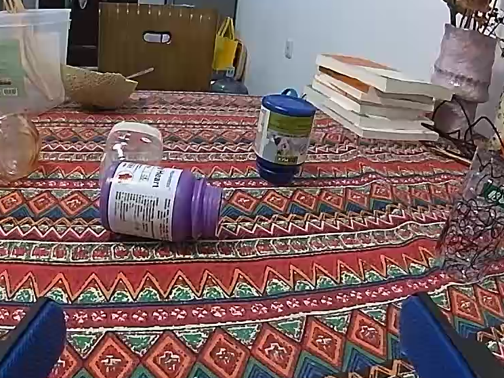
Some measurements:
From the camera's view, which side of the purple bottle seen at [157, 202] should I push, right or left, to slide it away from the blue-lidded jar?
right
If the blue-lidded jar slid into the purple bottle seen at [157, 202], which way would the purple bottle seen at [157, 202] get knocked from the camera's view, left or right?
left
